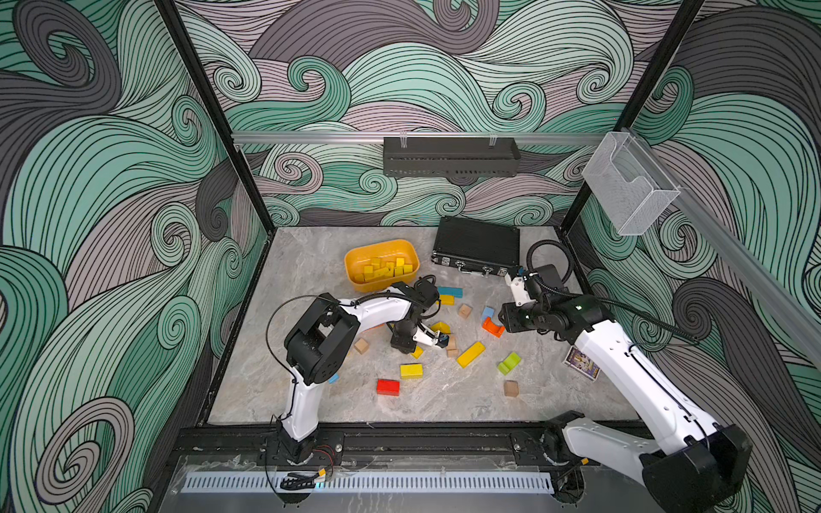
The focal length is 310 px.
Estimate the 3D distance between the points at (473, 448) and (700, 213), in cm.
74.9
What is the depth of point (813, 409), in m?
0.521
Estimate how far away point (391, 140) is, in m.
0.953
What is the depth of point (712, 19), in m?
0.690
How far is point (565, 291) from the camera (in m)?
0.591
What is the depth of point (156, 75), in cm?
71.3
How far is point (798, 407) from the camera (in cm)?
54.1
